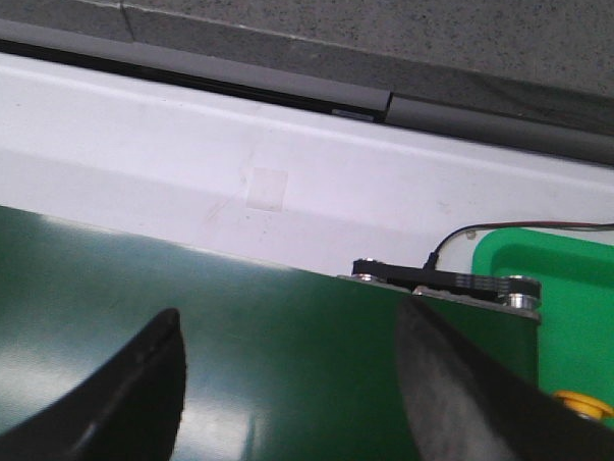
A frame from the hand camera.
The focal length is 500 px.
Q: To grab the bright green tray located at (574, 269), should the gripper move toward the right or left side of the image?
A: Right
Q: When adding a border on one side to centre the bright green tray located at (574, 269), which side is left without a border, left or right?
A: Left
